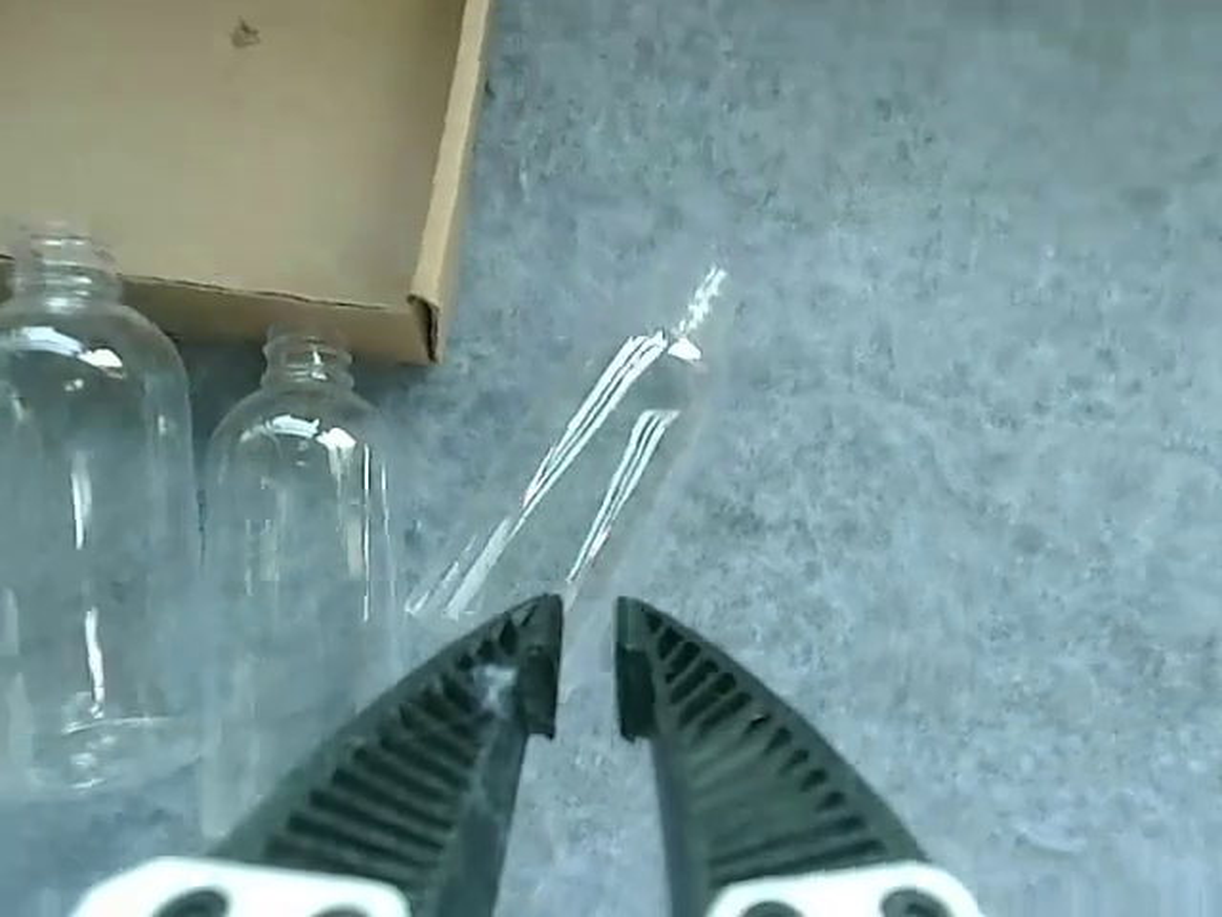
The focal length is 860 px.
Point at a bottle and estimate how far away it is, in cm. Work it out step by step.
Pixel: (298, 572)
Opposite edges: (207, 583), (394, 586)
Size in pixels = √((394 − 207)² + (586 − 583)²) = 187 px
True size ≈ 4.2 cm
Depth = focal length × true size ÷ size in pixels = 860 × 4.2 ÷ 187 = 19.3 cm
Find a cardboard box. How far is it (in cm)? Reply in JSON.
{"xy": [264, 153], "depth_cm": 22.9}
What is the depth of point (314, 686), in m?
0.199
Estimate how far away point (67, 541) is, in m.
0.199
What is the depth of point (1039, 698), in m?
0.222
